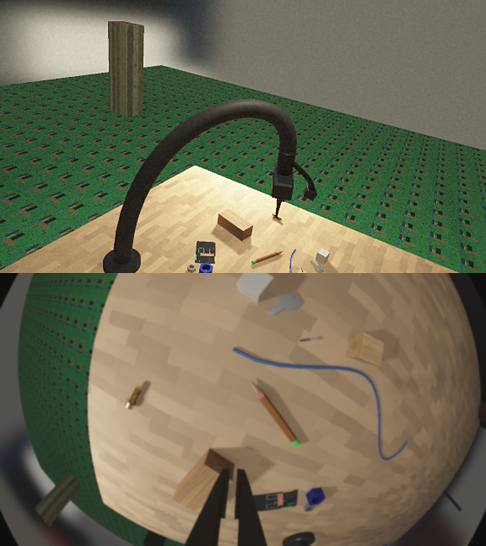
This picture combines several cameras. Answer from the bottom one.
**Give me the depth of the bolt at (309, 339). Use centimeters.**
16.5 cm

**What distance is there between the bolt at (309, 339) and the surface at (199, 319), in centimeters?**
12.9 cm

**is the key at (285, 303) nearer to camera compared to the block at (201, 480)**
Yes

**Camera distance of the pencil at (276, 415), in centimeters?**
19.2 cm

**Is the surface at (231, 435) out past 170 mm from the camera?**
Yes

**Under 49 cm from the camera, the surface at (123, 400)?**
Yes

